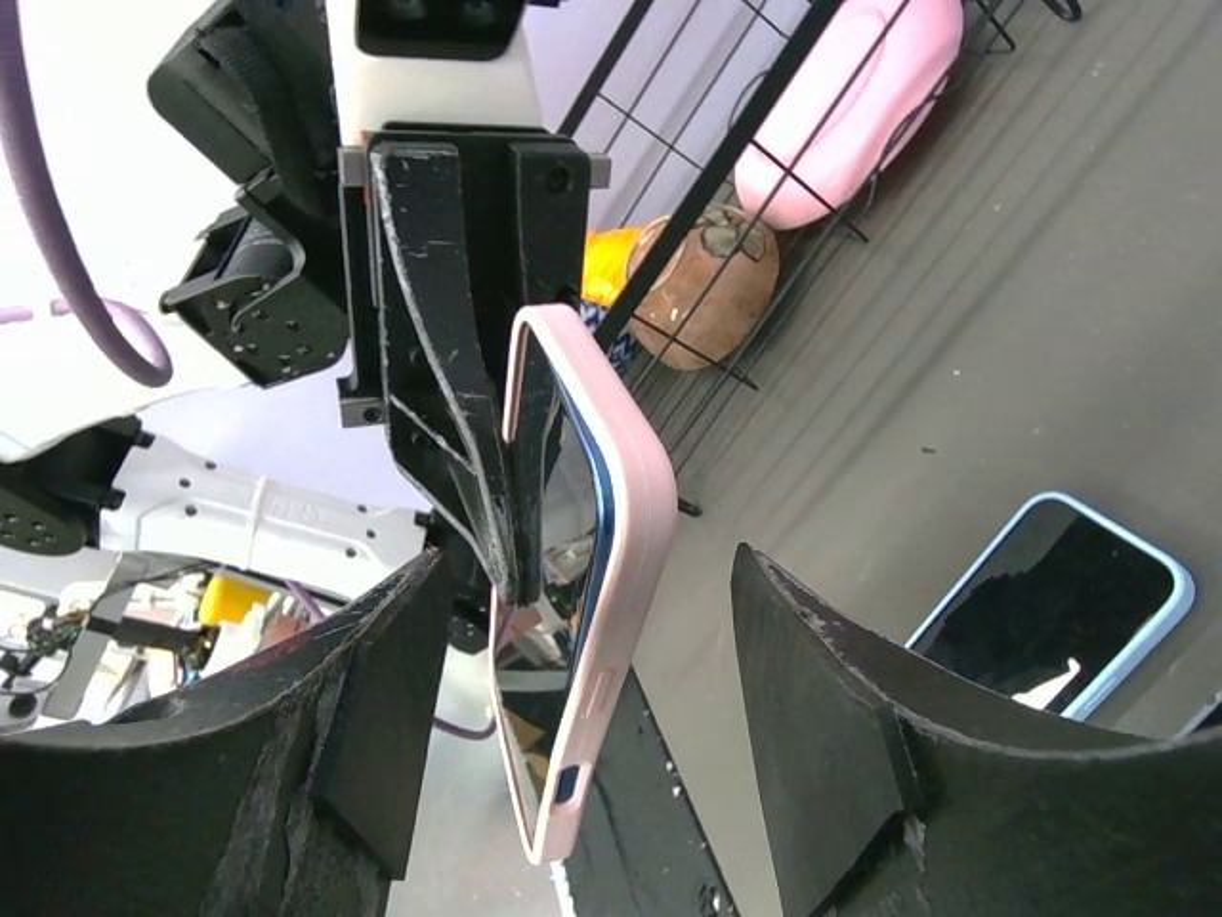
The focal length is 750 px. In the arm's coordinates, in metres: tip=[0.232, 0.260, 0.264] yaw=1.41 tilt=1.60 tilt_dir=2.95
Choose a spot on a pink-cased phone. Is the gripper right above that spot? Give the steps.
Pink-cased phone: at (638, 463)
Going straight down, the gripper lands at: (592, 566)
Error right in the picture ≈ 0.027 m
Error up in the picture ≈ 0.002 m
Picture right, in the arm's axes = (cos(yaw), sin(yaw)) = (cos(1.41), sin(1.41)) = (0.160, 0.987)
Picture up, in the arm's axes = (-sin(yaw), cos(yaw)) = (-0.987, 0.160)
Move = error right × picture right + error up × picture up = 0.027 × (0.160, 0.987) + 0.002 × (-0.987, 0.160) = (0.002, 0.027) m
New position = tip + move = (0.232, 0.260) + (0.002, 0.027) = (0.234, 0.287) m
Length of the move = √(0.002² + 0.027²) = 0.027 m
Lined up (within 0.02 m)? 0.027 ≥ 0.02, so no
